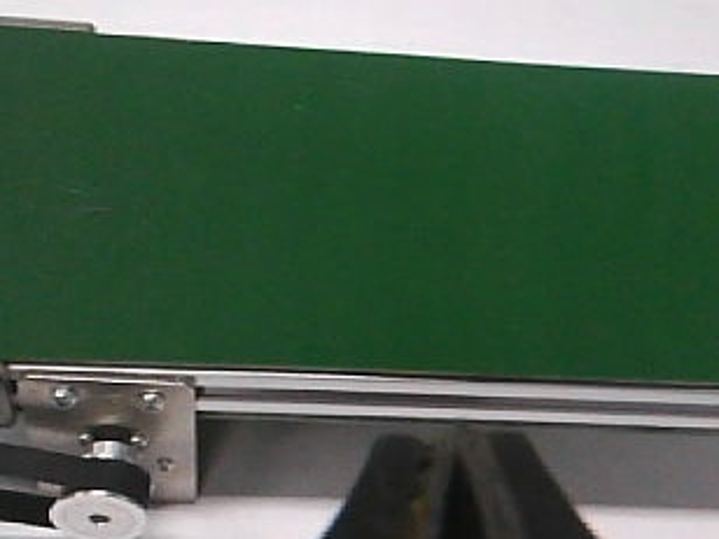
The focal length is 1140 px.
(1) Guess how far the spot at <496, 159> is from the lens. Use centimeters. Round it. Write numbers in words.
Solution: Forty centimetres
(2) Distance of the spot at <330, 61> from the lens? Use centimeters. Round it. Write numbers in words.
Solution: Forty-three centimetres
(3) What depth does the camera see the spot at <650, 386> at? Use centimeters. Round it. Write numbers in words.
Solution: Thirty-four centimetres
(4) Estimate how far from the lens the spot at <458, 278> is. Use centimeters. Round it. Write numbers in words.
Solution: Thirty-six centimetres
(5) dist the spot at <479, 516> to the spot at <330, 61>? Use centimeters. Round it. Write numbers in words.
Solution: Thirty-four centimetres
